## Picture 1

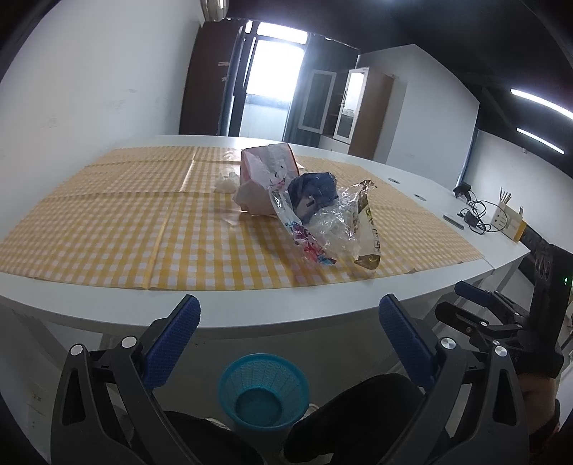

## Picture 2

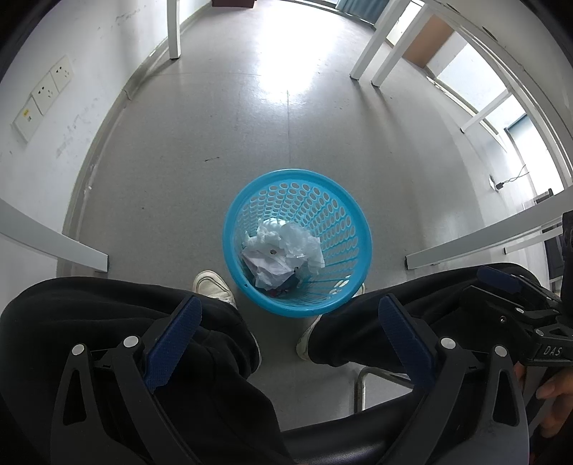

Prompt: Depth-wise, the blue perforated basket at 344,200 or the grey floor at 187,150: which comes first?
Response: The blue perforated basket.

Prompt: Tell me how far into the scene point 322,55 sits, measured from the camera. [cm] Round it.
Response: 104 cm.

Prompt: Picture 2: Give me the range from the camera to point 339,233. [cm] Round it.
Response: 48 cm.

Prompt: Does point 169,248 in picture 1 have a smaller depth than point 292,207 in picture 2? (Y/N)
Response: Y.

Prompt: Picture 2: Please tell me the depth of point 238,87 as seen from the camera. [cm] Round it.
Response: 78 cm.

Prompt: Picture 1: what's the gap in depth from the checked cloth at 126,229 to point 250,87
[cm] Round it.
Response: 272 cm.

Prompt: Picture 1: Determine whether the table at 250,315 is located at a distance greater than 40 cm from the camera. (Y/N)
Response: N.

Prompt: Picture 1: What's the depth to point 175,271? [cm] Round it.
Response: 23 cm.

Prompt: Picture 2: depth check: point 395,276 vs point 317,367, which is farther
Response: Point 395,276.

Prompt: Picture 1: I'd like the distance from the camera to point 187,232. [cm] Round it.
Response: 30 cm.

